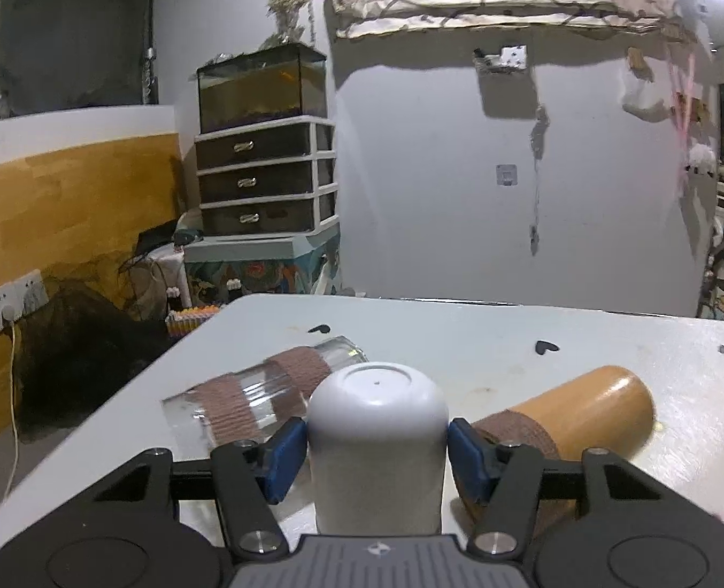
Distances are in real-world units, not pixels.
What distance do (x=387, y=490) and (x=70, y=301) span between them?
795 millimetres

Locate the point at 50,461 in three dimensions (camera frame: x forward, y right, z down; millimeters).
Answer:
(248, -278, 137)

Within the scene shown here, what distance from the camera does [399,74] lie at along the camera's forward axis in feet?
3.098

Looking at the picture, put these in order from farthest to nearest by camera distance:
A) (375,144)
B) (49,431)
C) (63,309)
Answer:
(375,144) > (63,309) > (49,431)

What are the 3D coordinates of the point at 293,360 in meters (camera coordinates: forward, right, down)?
(0.250, -0.044, 0.042)

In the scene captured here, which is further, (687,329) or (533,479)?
(687,329)

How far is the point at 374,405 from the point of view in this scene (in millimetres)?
120

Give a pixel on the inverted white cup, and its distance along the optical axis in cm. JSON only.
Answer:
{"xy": [377, 440], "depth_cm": 11.7}

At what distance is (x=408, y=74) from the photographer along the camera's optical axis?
36.90 inches

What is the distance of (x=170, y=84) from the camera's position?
3.608ft

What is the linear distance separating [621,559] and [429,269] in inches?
42.76

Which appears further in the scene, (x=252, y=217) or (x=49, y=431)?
(x=252, y=217)

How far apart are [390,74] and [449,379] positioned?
0.898 meters

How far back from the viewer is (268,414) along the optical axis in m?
0.208

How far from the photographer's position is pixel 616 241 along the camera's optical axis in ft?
3.043

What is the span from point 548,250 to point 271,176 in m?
0.740

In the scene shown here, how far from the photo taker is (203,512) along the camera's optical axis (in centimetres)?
21.4

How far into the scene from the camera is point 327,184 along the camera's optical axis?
101.9 cm
